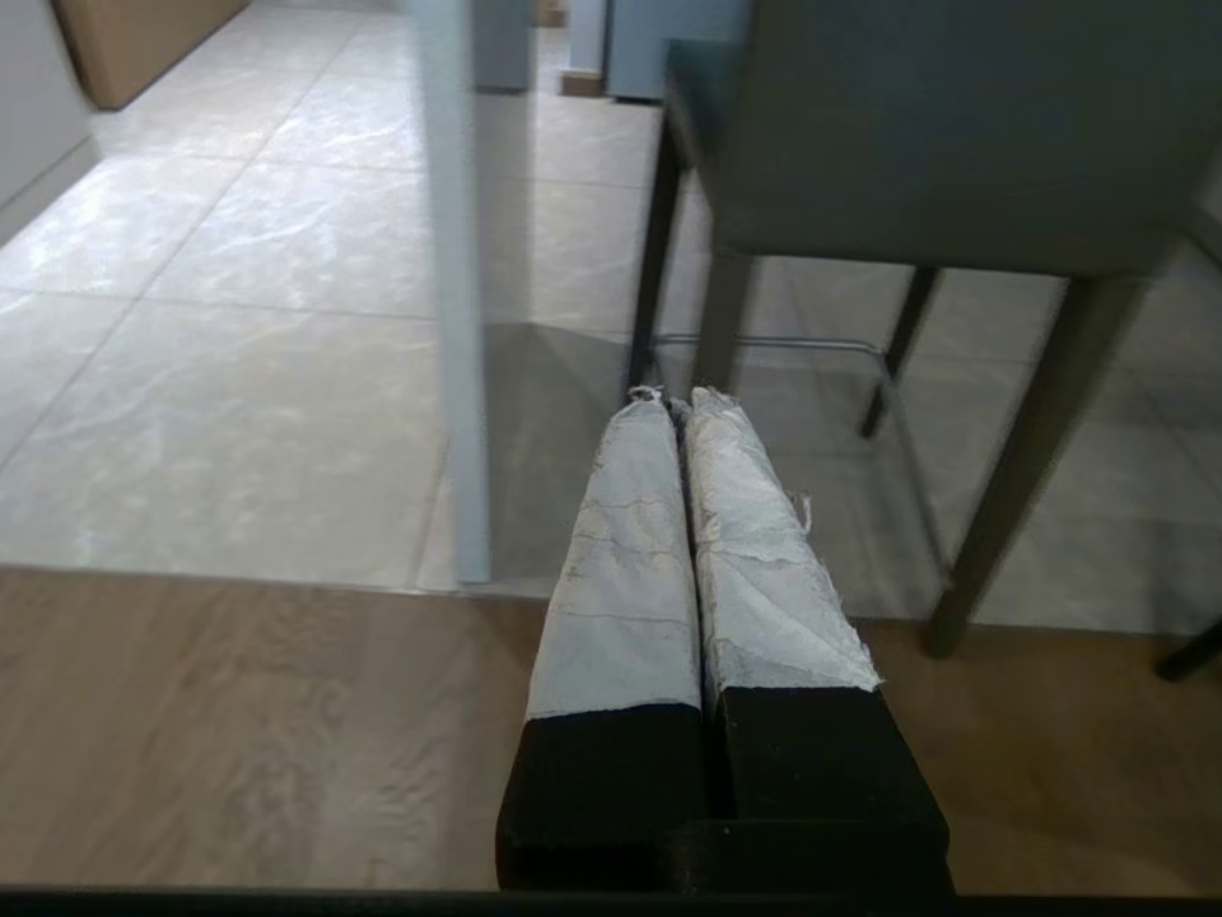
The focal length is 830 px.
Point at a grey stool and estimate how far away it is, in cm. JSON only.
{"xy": [936, 135], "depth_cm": 60.2}
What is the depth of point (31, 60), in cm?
162.5
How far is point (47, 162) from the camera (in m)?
1.693
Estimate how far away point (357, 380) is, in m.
1.375
